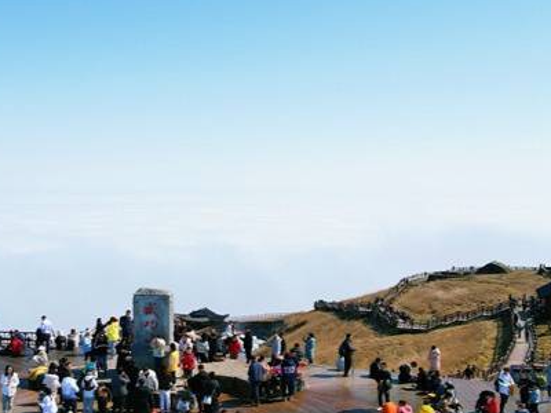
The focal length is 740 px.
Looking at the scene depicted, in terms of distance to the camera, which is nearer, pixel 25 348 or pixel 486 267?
pixel 25 348

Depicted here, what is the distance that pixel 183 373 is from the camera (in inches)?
934

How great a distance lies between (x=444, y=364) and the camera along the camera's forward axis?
4142 centimetres

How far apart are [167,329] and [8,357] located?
34.7ft

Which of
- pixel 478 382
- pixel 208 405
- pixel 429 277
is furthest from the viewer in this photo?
pixel 429 277

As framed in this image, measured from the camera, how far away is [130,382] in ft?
67.7

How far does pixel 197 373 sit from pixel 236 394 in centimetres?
316

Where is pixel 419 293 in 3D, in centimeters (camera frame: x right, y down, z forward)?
(1177, 730, 6229)

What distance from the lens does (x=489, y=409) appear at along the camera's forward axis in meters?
20.3

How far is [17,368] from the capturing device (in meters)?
28.4

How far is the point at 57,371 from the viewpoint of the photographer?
2164 centimetres

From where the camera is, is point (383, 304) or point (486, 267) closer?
point (383, 304)

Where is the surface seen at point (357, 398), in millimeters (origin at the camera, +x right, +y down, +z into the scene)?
(2570, 6127, 23639)

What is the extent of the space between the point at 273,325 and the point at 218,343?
29.0 meters

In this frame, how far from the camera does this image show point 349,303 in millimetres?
60059

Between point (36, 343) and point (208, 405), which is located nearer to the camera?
point (208, 405)

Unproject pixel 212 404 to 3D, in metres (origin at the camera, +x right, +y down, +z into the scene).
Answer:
(-1.68, 5.29, 19.48)

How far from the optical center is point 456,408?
21.7 m

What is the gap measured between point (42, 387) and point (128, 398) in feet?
11.2

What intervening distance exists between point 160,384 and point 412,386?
8.94 meters

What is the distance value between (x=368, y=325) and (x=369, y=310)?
301 centimetres

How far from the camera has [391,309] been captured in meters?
54.6

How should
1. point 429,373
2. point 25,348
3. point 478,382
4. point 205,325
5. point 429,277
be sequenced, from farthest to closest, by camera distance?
point 429,277
point 205,325
point 25,348
point 478,382
point 429,373
